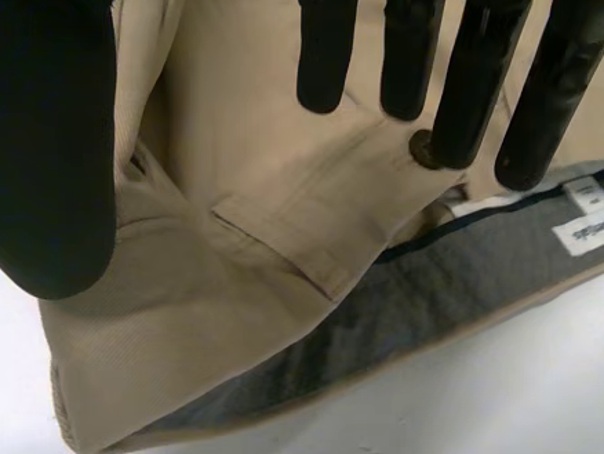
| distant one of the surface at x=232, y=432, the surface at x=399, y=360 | surface at x=399, y=360 |
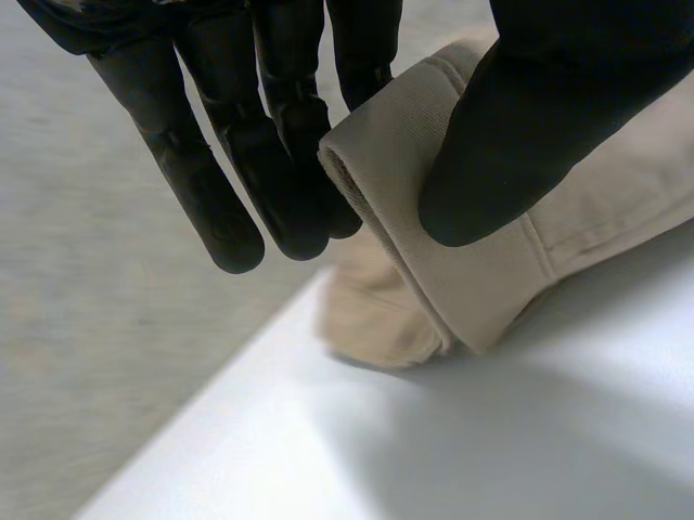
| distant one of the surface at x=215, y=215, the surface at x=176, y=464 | surface at x=176, y=464 |
